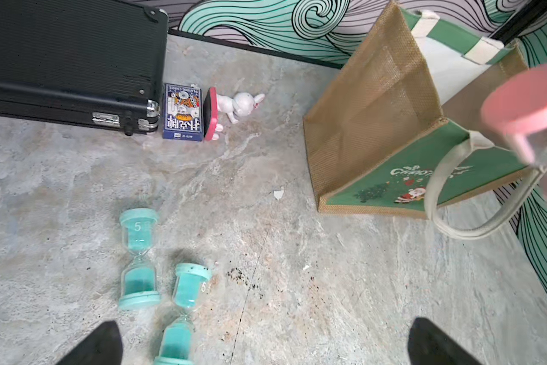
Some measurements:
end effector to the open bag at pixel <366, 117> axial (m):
0.31
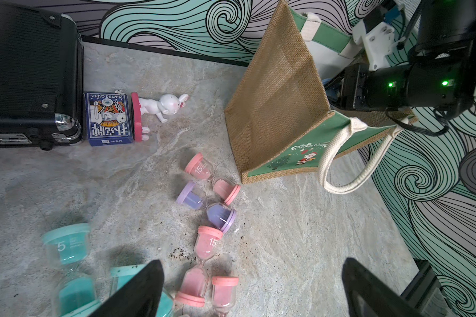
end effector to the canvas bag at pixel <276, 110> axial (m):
0.22
